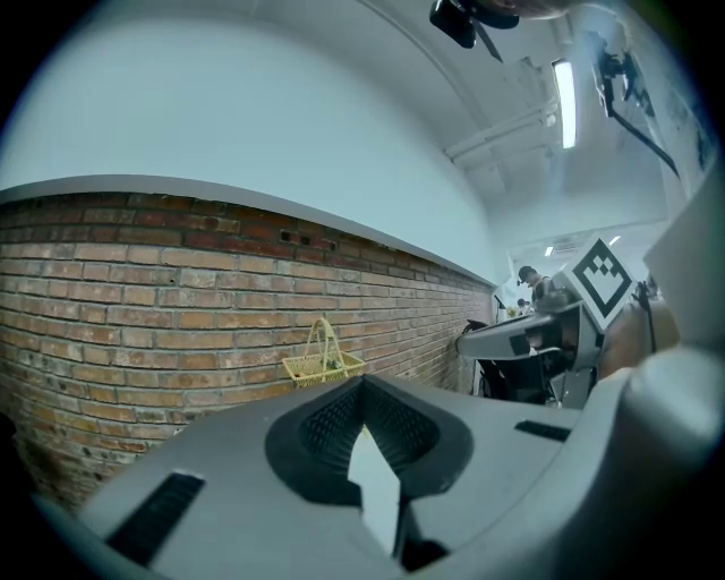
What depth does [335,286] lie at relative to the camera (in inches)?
26.81

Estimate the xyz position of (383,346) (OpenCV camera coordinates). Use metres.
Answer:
(0.109, 0.271, 0.818)

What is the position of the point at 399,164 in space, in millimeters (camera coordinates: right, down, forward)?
(219, -731, 843)

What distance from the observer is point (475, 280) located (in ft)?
6.472

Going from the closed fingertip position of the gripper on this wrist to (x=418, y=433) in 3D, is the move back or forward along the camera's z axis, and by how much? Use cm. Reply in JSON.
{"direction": "back", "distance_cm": 5.2}

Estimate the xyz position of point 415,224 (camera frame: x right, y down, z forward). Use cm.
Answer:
(28.6, -35.4, 85.2)

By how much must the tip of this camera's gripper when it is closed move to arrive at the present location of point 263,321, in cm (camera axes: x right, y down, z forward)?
(-31.9, 4.1, 38.7)

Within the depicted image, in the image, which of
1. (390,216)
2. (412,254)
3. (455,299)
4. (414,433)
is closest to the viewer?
(414,433)

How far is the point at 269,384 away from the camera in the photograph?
1.570 ft

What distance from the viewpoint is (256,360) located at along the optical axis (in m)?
0.467

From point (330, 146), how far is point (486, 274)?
88.19 inches

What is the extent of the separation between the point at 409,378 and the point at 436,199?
1235mm

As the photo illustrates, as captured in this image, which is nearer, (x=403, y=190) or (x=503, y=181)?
(x=403, y=190)

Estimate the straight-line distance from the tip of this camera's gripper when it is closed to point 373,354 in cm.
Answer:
70.7

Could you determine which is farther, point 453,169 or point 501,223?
point 501,223

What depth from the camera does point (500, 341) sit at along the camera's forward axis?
0.129 m

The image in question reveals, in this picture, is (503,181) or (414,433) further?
(503,181)

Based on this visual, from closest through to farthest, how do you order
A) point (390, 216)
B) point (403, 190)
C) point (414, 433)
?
point (414, 433)
point (390, 216)
point (403, 190)

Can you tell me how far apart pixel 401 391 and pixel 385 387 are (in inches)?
0.40

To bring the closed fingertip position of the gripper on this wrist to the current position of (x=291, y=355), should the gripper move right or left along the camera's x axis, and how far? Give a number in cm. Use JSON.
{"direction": "left", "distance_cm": 24.5}

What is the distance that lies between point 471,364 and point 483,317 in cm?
77.2

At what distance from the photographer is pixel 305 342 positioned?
1.901ft

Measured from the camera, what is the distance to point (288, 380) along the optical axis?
521mm

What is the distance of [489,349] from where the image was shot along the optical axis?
0.135m

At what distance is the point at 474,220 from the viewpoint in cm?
182.4

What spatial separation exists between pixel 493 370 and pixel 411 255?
1041mm

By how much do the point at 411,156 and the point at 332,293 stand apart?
3.527 ft
